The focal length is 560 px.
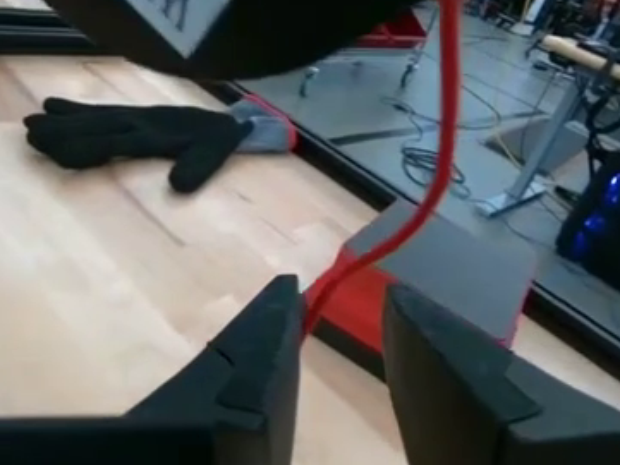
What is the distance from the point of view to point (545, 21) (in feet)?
14.933

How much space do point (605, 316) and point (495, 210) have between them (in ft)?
2.143

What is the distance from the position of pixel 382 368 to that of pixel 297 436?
0.066 m

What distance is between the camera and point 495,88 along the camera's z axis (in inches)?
166.74

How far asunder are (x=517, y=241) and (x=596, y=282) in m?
0.335

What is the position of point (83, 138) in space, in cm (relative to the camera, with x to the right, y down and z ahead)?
(-15.7, -6.5, 37.4)

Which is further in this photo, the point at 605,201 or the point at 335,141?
the point at 335,141

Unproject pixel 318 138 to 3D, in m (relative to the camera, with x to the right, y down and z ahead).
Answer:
(0.007, -0.086, 0.502)

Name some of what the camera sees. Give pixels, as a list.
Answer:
- thin red cord (449, 84)

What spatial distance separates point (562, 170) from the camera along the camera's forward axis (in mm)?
3068

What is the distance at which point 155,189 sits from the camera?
38.1 cm

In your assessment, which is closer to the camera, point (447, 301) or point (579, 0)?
point (447, 301)

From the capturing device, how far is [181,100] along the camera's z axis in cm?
52.2

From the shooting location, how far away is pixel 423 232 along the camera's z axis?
13.20 inches

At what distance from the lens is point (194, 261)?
332 millimetres

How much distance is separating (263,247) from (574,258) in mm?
2292

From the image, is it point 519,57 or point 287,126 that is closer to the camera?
point 287,126

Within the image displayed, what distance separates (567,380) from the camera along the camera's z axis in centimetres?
35.4
